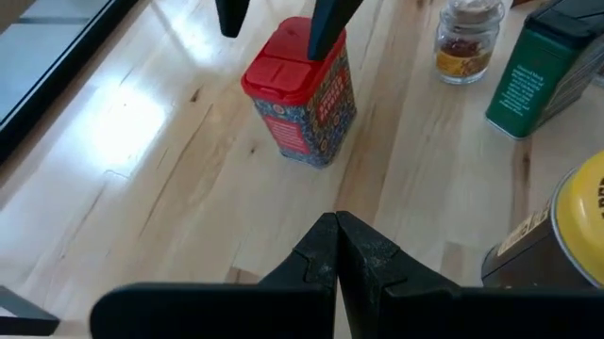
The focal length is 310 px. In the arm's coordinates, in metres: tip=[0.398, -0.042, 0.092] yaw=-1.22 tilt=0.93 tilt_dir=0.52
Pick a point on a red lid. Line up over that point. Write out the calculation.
Red lid: at (281, 79)
Where the gripper would land: (356, 283)
Gap right in the image ≈ -0.025 m
Gap up in the image ≈ 0.093 m
Image right, in the arm's axes = (cos(yaw), sin(yaw)) = (cos(-1.22), sin(-1.22)) = (0.344, -0.939)
Image up, in the arm's axes = (-sin(yaw), cos(yaw)) = (0.939, 0.344)
Move = gap right * image right + gap up * image up = -0.025 * (0.344, -0.939) + 0.093 * (0.939, 0.344) = (0.079, 0.055) m
New position = tip + move = (0.398, -0.042) + (0.079, 0.055) = (0.477, 0.013) m
Distance to move = sqrt(0.079^2 + 0.055^2) = 0.096 m
Lined up before moving (within 0.02 m)? 0.096 >= 0.02, so no
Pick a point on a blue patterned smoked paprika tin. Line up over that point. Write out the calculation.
Blue patterned smoked paprika tin: at (298, 88)
Where the gripper would land: (356, 283)
Gap right in the image ≈ -0.016 m
Gap up in the image ≈ 0.085 m
Image right, in the arm's axes = (cos(yaw), sin(yaw)) = (cos(-1.22), sin(-1.22)) = (0.344, -0.939)
Image up, in the arm's axes = (-sin(yaw), cos(yaw)) = (0.939, 0.344)
Move = gap right * image right + gap up * image up = -0.016 * (0.344, -0.939) + 0.085 * (0.939, 0.344) = (0.074, 0.044) m
New position = tip + move = (0.398, -0.042) + (0.074, 0.044) = (0.472, 0.002) m
Distance to move = sqrt(0.074^2 + 0.044^2) = 0.086 m
Lined up before moving (within 0.02 m)? 0.086 >= 0.02, so no
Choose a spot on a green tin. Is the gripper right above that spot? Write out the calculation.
Green tin: at (557, 60)
Where the gripper would land: (356, 283)
Gap right in the image ≈ 0.115 m
Gap up in the image ≈ 0.087 m
Image right, in the arm's axes = (cos(yaw), sin(yaw)) = (cos(-1.22), sin(-1.22)) = (0.344, -0.939)
Image up, in the arm's axes = (-sin(yaw), cos(yaw)) = (0.939, 0.344)
Move = gap right * image right + gap up * image up = 0.115 * (0.344, -0.939) + 0.087 * (0.939, 0.344) = (0.121, -0.078) m
New position = tip + move = (0.398, -0.042) + (0.121, -0.078) = (0.519, -0.120) m
Distance to move = sqrt(0.121^2 + (-0.078)^2) = 0.144 m
Lined up (within 0.02 m)? 0.144 >= 0.02, so no
